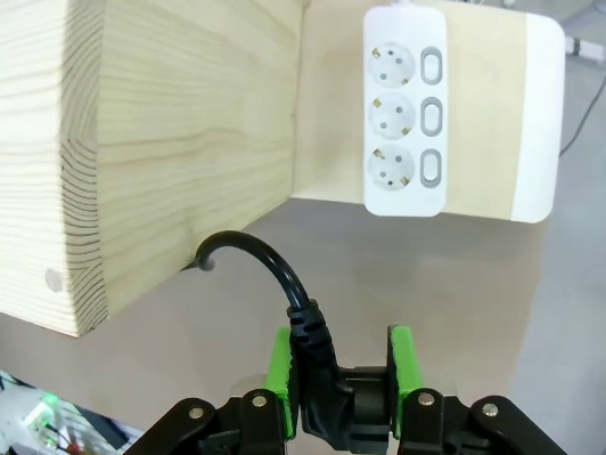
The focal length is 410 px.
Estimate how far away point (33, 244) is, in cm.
10.7
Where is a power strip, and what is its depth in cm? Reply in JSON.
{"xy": [404, 33], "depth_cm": 30.4}
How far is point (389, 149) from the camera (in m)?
0.329
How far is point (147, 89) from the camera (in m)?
0.138
